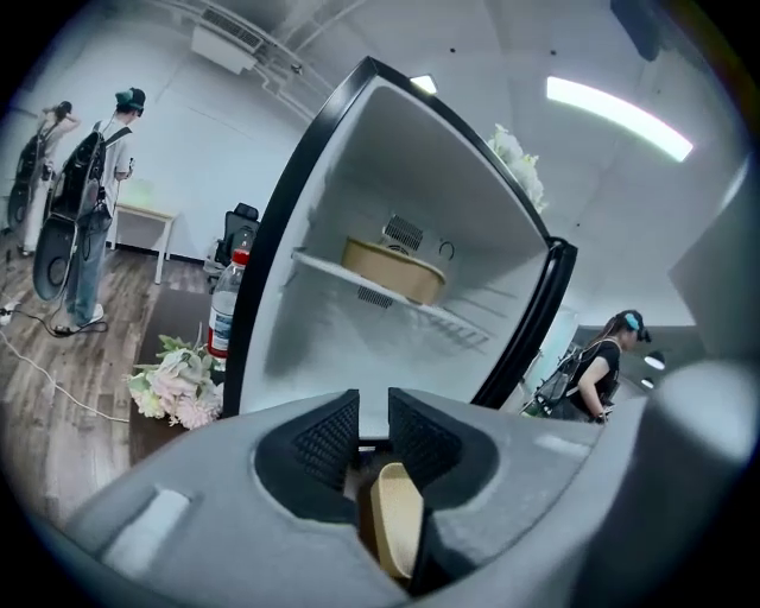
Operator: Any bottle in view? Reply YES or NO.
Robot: YES
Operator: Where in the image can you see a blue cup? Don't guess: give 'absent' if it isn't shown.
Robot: absent
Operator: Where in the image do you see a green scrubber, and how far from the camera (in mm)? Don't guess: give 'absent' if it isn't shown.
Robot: absent
